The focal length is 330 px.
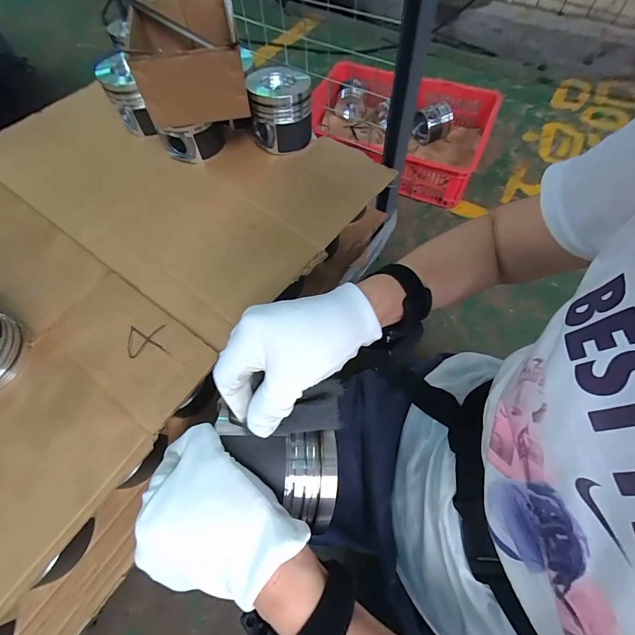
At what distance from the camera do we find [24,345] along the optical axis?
44.6 centimetres

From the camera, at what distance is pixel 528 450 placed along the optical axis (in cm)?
20.2

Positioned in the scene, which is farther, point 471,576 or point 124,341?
point 124,341

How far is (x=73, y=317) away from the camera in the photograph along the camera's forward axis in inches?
17.91

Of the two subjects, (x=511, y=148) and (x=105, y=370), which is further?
(x=511, y=148)

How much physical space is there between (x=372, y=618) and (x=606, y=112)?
1.713 meters

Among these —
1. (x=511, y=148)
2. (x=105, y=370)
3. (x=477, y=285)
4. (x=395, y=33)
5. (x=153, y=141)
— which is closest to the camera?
(x=477, y=285)

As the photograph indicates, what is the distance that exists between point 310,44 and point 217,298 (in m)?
1.452

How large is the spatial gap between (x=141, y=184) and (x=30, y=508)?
499 millimetres

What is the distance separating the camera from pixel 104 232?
0.529 metres

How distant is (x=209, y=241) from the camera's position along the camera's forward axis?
0.524 metres

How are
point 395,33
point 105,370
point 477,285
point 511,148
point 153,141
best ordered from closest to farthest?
point 477,285 < point 105,370 < point 153,141 < point 511,148 < point 395,33

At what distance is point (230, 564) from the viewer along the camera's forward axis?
19.3 cm

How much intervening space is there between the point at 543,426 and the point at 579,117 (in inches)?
60.80

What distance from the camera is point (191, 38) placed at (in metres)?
0.518

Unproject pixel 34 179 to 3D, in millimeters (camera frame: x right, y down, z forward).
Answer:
(-489, -238, 564)

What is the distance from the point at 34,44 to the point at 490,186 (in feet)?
5.288

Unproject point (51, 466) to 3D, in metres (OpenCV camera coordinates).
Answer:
(-0.310, 0.173, 0.381)

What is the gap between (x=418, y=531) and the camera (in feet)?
0.984

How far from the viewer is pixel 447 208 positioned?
1055mm

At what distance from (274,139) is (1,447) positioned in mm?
594

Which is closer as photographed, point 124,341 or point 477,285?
point 477,285

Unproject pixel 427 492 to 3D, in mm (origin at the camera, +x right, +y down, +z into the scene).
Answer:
(102, 162, 302)
